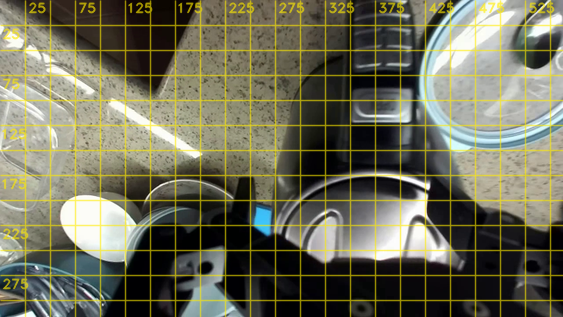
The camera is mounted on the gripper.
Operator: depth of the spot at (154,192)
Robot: 47.0 centimetres
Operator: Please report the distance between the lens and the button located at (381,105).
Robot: 16.8 centimetres
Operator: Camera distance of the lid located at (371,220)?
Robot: 17.7 centimetres
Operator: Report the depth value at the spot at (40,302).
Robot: 52.3 centimetres
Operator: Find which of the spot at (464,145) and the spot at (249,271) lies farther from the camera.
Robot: the spot at (464,145)
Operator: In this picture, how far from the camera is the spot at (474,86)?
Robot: 37.1 centimetres
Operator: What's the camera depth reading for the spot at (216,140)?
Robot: 45.3 centimetres
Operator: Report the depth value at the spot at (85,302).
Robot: 47.9 centimetres
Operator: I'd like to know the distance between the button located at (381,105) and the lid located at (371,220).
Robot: 6.2 centimetres
